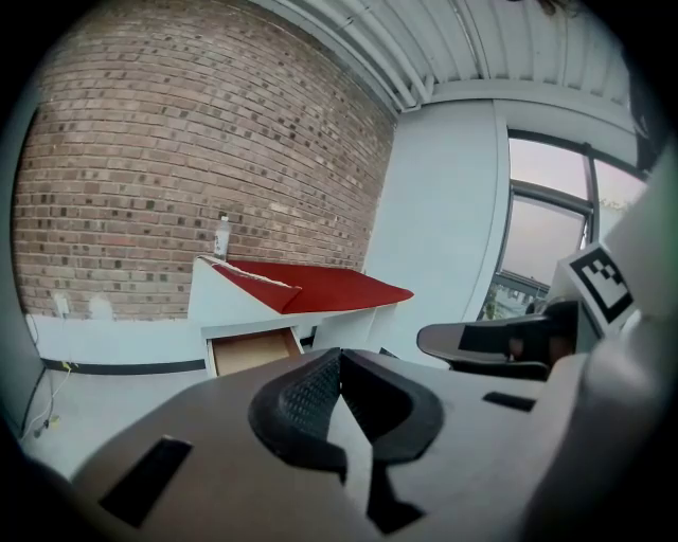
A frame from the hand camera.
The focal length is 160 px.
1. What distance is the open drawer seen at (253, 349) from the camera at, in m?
0.51 meters.
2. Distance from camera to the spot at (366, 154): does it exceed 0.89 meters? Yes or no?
Yes.
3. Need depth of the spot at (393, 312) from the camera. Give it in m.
1.16 meters.
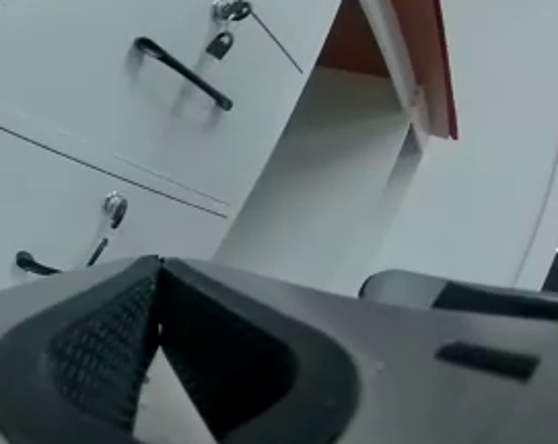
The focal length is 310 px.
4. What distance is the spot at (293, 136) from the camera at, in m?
0.92 meters.
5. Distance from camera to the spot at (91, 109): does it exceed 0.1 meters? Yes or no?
Yes.
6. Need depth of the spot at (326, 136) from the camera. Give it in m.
0.87 meters.
